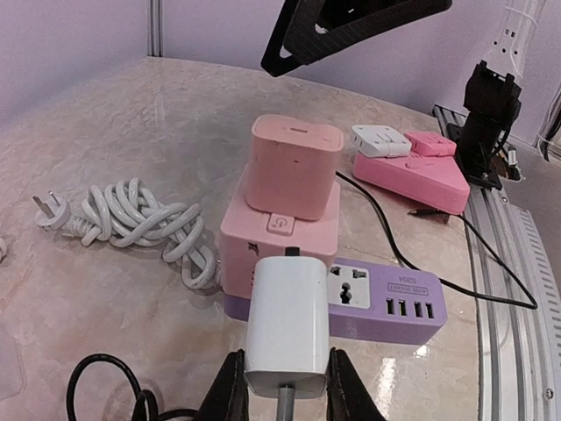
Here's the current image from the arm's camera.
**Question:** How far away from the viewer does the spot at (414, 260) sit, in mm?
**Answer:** Estimated at 268 millimeters.

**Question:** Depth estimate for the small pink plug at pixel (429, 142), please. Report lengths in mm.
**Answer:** I'd estimate 351 millimeters.

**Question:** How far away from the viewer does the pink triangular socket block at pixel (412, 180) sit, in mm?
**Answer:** 307 millimeters from the camera.

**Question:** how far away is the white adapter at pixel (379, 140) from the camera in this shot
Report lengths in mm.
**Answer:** About 330 millimeters from the camera.

